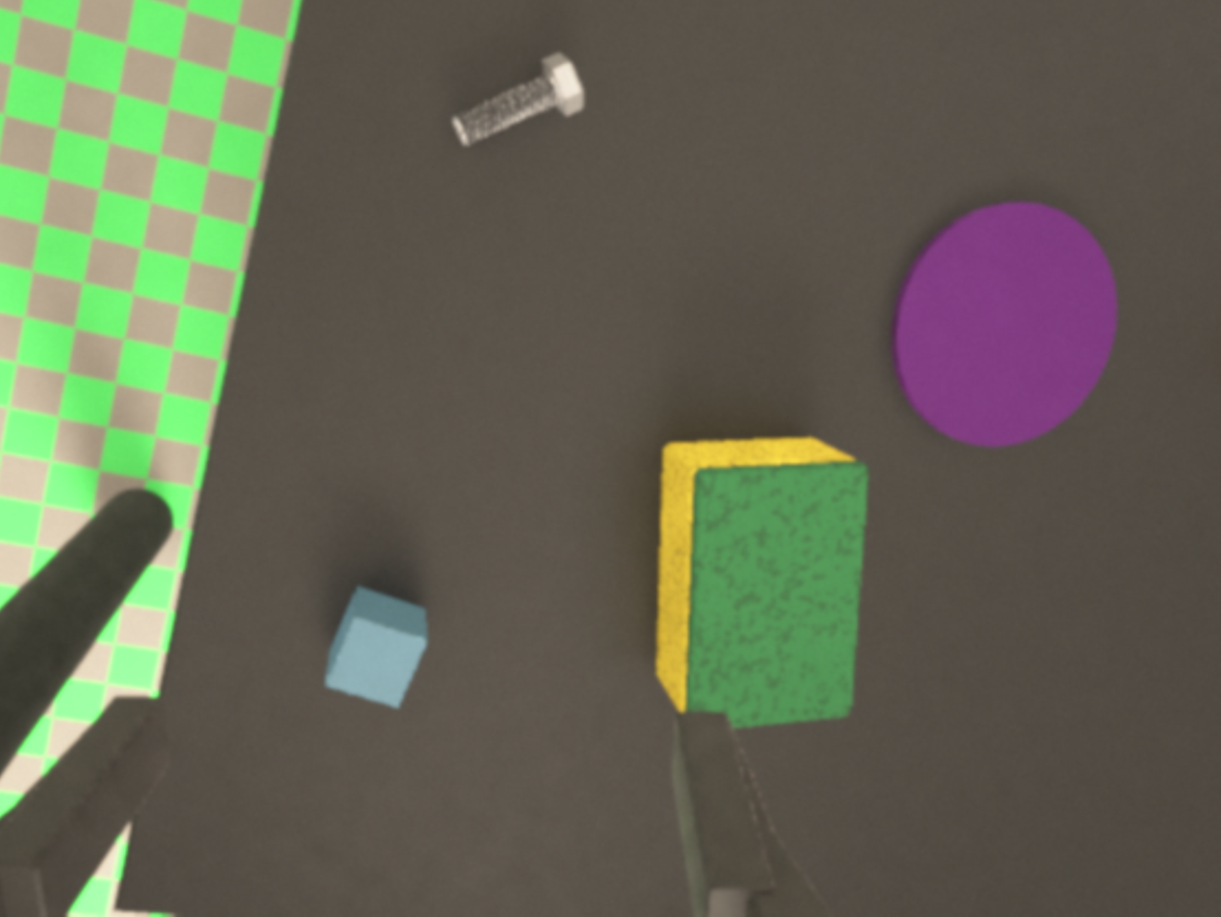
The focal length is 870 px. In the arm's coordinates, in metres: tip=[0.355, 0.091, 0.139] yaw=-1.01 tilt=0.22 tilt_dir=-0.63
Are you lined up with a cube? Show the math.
Cube: at (377, 646)
Where the gripper would land: (404, 493)
Error right in the image ≈ -0.009 m
Error up in the image ≈ -0.043 m
Image right, in the arm's axes = (cos(yaw), sin(yaw)) = (cos(-1.01), sin(-1.01)) = (0.532, -0.847)
Image up, in the arm's axes = (-sin(yaw), cos(yaw)) = (0.847, 0.532)
Move = error right × image right + error up × image up = -0.009 × (0.532, -0.847) + (-0.043) × (0.847, 0.532) = (-0.041, -0.015) m
Goal = tip + move = (0.355, 0.091) + (-0.041, -0.015) = (0.314, 0.076) m
Distance to move = √((-0.041)² + (-0.015)²) = 0.044 m
Lined up (within 0.02 m)? 0.044 ≥ 0.02, so no
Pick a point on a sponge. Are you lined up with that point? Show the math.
Sponge: at (761, 578)
Where the gripper would land: (404, 493)
Error right in the image ≈ 0.112 m
Error up in the image ≈ -0.021 m
Image right, in the arm's axes = (cos(yaw), sin(yaw)) = (cos(-1.01), sin(-1.01)) = (0.532, -0.847)
Image up, in the arm's axes = (-sin(yaw), cos(yaw)) = (0.847, 0.532)
Move = error right × image right + error up × image up = 0.112 × (0.532, -0.847) + (-0.021) × (0.847, 0.532) = (0.042, -0.106) m
Goal = tip + move = (0.355, 0.091) + (0.042, -0.106) = (0.397, -0.015) m
Distance to move = √(0.042² + (-0.106)²) = 0.114 m
Lined up (within 0.02 m)? 0.114 ≥ 0.02, so no
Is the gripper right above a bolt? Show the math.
Bolt: at (525, 100)
Where the gripper would land: (404, 493)
Error right in the image ≈ 0.038 m
Error up in the image ≈ 0.126 m
Image right, in the arm's axes = (cos(yaw), sin(yaw)) = (cos(-1.01), sin(-1.01)) = (0.532, -0.847)
Image up, in the arm's axes = (-sin(yaw), cos(yaw)) = (0.847, 0.532)
Move = error right × image right + error up × image up = 0.038 × (0.532, -0.847) + 0.126 × (0.847, 0.532) = (0.127, 0.035) m
Goal = tip + move = (0.355, 0.091) + (0.127, 0.035) = (0.482, 0.126) m
Distance to move = √(0.127² + 0.035²) = 0.132 m
Lined up (within 0.02 m)? 0.132 ≥ 0.02, so no
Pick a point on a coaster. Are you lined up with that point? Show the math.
Coaster: at (1003, 322)
Where the gripper would land: (404, 493)
Error right in the image ≈ 0.215 m
Error up in the image ≈ 0.057 m
Image right, in the arm's axes = (cos(yaw), sin(yaw)) = (cos(-1.01), sin(-1.01)) = (0.532, -0.847)
Image up, in the arm's axes = (-sin(yaw), cos(yaw)) = (0.847, 0.532)
Move = error right × image right + error up × image up = 0.215 × (0.532, -0.847) + 0.057 × (0.847, 0.532) = (0.163, -0.152) m
Goal = tip + move = (0.355, 0.091) + (0.163, -0.152) = (0.518, -0.061) m
Distance to move = √(0.163² + (-0.152)²) = 0.223 m
Lined up (within 0.02 m)? 0.223 ≥ 0.02, so no
